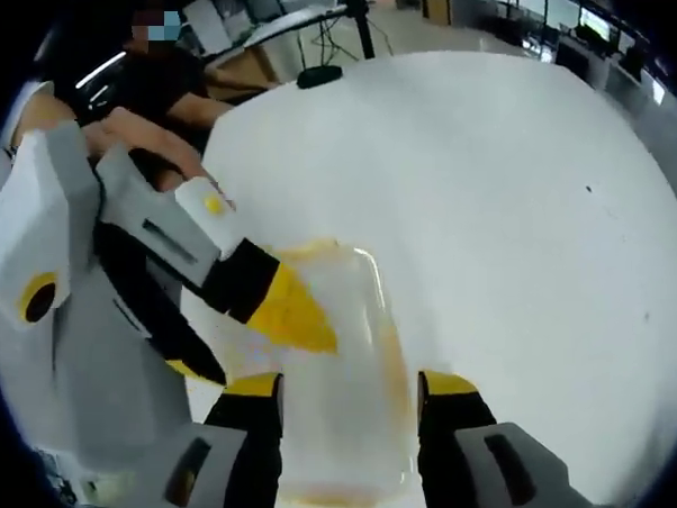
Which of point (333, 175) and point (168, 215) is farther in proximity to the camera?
point (333, 175)

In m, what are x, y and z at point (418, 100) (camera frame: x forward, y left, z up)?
(0.320, -0.130, 0.257)

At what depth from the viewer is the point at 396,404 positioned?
0.169 meters

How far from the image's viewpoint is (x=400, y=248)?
0.224 meters

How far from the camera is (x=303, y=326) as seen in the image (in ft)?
0.306

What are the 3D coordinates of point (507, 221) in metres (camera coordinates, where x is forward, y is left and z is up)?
(0.207, -0.180, 0.036)

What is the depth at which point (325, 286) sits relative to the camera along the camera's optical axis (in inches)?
8.94

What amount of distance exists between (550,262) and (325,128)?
35.0 cm

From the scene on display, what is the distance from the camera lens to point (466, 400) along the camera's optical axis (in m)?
0.069

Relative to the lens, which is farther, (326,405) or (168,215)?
(326,405)

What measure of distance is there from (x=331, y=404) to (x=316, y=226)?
180 mm

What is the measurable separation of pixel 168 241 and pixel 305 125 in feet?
1.139

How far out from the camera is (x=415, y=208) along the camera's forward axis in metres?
0.239

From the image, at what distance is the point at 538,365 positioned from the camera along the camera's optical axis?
14.4 cm

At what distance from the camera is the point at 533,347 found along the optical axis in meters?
0.153

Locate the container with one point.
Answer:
[350, 366]

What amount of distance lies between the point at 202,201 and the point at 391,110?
34.6cm

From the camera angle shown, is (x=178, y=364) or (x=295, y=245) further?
(x=295, y=245)
